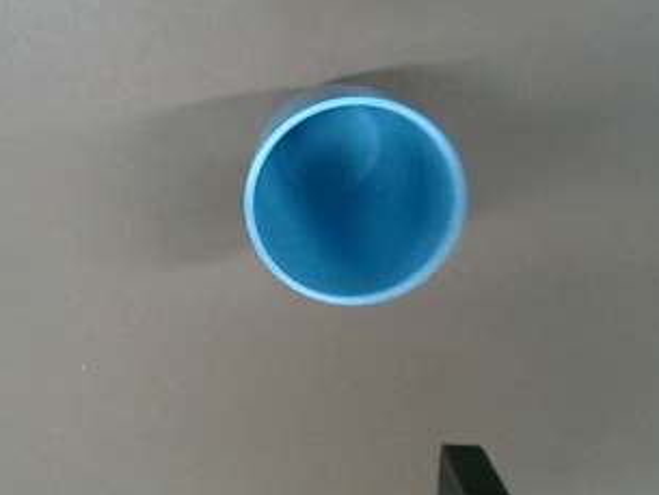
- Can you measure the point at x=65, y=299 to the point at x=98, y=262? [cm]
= 2.6
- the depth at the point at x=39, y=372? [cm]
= 42.4
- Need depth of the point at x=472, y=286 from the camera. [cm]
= 43.2
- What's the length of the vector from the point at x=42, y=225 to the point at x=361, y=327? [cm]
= 16.8
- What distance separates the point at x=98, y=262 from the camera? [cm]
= 40.8
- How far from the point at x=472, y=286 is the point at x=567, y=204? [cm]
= 6.1
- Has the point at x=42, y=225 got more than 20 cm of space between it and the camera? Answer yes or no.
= yes
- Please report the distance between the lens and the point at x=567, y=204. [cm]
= 42.3
